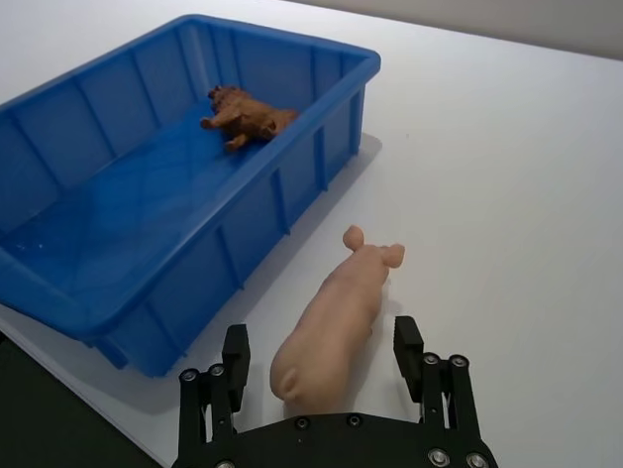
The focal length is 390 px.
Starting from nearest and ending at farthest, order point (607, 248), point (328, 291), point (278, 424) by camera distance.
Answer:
point (278, 424)
point (328, 291)
point (607, 248)

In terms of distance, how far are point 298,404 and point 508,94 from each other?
330mm

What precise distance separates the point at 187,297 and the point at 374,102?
0.829ft

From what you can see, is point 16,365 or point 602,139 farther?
point 602,139

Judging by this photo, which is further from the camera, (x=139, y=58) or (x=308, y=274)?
(x=139, y=58)

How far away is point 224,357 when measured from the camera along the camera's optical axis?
155 mm

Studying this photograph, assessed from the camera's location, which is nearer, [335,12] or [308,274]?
[308,274]

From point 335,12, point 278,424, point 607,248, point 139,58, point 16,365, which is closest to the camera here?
point 278,424

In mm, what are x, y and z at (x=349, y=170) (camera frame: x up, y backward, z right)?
(48, -291, 28)

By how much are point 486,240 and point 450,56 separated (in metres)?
0.249

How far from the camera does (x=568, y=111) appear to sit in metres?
0.324

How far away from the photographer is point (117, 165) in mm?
295

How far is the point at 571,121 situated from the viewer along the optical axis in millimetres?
315

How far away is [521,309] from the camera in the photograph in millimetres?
208

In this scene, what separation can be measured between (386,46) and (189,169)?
266 mm

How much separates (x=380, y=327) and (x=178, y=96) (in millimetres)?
255

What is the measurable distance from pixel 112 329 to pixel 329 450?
0.085 metres

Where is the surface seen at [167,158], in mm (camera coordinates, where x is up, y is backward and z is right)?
(59, -300, -111)

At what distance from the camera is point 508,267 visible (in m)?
0.227

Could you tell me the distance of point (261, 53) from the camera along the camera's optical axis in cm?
29.8

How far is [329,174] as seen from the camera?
0.274 meters

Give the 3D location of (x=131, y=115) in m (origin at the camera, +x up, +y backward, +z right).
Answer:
(0.091, -0.296, -0.138)

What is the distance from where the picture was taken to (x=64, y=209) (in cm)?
26.6
